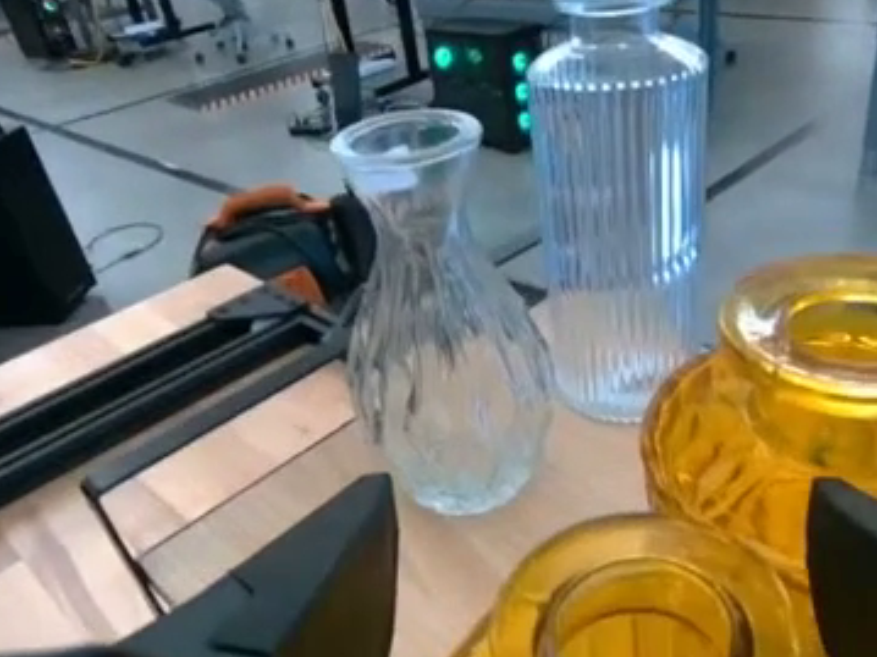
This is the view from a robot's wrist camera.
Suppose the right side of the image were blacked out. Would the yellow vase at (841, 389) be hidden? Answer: yes
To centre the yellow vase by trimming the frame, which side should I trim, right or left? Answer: left
